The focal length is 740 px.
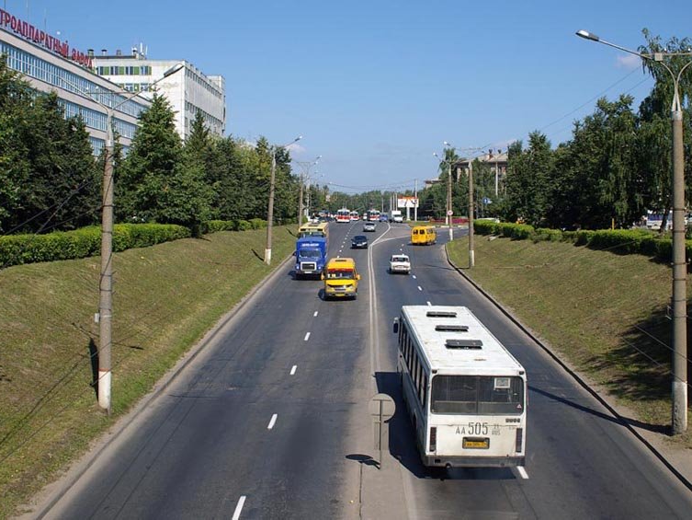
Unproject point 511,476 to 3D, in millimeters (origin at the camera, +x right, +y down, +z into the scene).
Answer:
(3827, 4996, 17157)

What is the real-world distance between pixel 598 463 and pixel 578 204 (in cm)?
5639

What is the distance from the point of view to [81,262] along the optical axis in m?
37.4

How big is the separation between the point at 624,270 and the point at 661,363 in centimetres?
1575

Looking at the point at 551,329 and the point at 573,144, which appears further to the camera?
the point at 573,144

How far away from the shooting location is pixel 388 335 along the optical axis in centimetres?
3517

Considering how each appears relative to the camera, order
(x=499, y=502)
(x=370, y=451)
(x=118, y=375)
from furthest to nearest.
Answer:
1. (x=118, y=375)
2. (x=370, y=451)
3. (x=499, y=502)

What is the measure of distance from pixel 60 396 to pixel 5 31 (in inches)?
2257

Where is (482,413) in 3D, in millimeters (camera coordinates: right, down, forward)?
(2992, 3376, 16320)

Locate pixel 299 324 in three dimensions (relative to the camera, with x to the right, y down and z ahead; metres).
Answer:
(-2.39, 3.28, 37.93)

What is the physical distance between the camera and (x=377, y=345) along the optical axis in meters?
32.9

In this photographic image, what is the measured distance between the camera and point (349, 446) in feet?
63.8

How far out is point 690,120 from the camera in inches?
1983

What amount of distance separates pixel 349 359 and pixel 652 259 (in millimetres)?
19977

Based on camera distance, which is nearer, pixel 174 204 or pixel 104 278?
pixel 104 278

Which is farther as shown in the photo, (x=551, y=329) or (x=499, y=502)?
(x=551, y=329)

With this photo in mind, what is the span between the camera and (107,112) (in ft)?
70.8

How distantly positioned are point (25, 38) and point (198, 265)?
3685 centimetres

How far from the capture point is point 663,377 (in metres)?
24.9

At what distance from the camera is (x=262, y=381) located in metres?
26.7

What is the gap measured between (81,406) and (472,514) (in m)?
12.5

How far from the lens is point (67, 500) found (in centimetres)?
1563

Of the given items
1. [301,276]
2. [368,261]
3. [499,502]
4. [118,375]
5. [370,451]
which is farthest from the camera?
[368,261]
